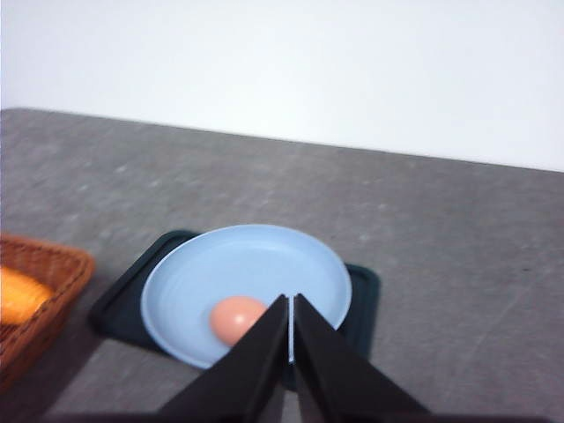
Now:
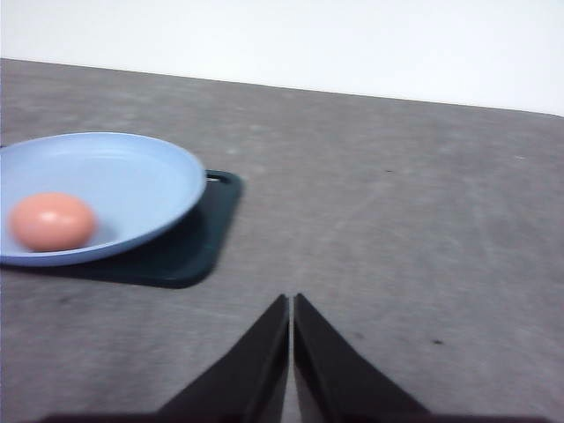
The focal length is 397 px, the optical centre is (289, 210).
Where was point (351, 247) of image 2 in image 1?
[494, 369]
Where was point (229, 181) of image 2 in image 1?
[367, 277]
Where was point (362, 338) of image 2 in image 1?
out of view
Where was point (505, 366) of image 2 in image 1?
out of view
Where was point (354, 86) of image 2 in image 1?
[480, 154]
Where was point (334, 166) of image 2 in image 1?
[467, 260]
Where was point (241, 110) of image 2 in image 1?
[368, 185]
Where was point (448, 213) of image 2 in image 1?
out of view
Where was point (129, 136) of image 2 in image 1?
[281, 230]
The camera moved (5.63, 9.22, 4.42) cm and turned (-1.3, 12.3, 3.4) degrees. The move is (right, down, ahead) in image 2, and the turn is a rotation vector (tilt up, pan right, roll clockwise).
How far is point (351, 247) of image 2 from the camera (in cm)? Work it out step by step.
In image 1: (494, 369)
Lens distortion: small
With the camera's turn undone = (494, 369) rotated by (1.3, -12.3, -3.4) degrees = (402, 337)
Shift in y = 337 - 247 = 90 px
Pixels from centre = 337 - 210 = 127 px
Depth = (focal length * move down - pixels from centre * move ahead) / shift = (397 * 9.22 - 127 * 4.42) / 90 = (3660.34 - 561.34) / 90 = 3099 / 90 = 34.4 cm
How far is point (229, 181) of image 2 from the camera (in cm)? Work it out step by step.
In image 1: (367, 277)
Lens distortion: small
With the camera's turn undone = (367, 277) rotated by (1.3, -12.3, -3.4) degrees = (284, 264)
Shift in y = 264 - 181 = 83 px
Pixels from centre = 264 - 210 = 54 px
Depth = (focal length * move down - pixels from centre * move ahead) / shift = (397 * 9.22 - 54 * 4.42) / 83 = (3660.34 - 238.68) / 83 = 3421.66 / 83 = 41.2 cm
